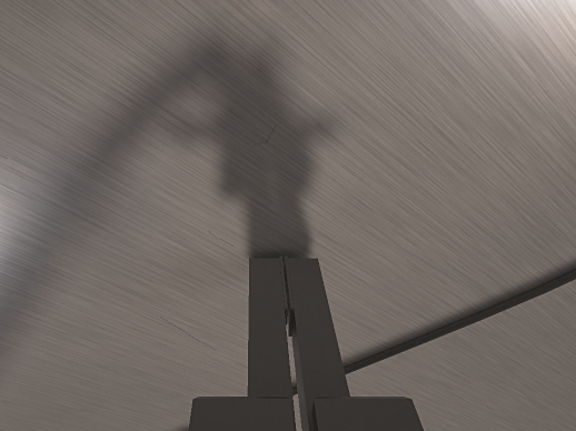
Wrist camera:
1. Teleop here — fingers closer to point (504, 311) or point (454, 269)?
point (454, 269)
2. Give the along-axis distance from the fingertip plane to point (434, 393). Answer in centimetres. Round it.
1
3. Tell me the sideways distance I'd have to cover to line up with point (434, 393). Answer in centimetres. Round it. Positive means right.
+8
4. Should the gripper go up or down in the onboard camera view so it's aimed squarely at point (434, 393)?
down
